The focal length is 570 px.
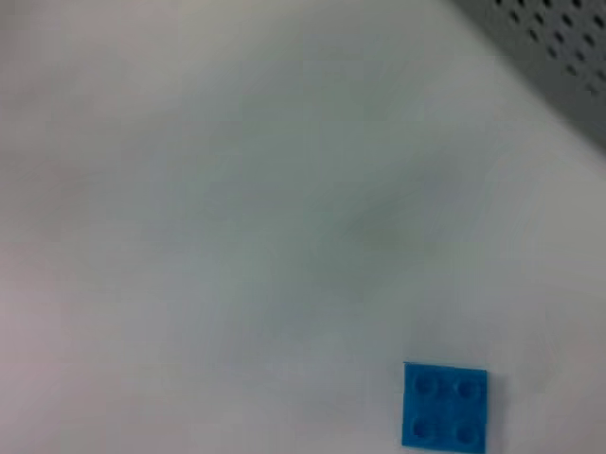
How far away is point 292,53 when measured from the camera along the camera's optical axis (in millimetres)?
286

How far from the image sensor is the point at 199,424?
247 mm

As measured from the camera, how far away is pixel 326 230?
0.853 ft

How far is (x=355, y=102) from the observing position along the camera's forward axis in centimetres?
27.4

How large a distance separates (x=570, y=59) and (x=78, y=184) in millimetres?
226

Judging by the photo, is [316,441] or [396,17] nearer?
[316,441]

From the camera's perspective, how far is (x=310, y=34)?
28.7cm

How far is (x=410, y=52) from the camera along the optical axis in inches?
10.84

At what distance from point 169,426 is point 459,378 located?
12.4cm

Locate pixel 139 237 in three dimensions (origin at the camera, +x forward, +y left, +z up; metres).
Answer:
(0.274, 0.081, -0.004)

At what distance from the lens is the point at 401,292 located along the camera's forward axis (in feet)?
0.812

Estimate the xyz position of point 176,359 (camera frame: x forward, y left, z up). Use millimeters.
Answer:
(256, 59, -58)

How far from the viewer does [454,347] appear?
23.8 cm

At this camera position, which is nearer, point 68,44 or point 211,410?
point 211,410

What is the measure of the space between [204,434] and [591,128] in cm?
20.2

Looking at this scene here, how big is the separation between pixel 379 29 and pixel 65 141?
0.167 meters

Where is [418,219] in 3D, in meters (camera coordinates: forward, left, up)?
(0.254, -0.049, 0.004)

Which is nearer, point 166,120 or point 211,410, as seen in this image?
point 211,410

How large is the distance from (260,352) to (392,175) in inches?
3.89

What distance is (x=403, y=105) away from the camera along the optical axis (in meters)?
0.269
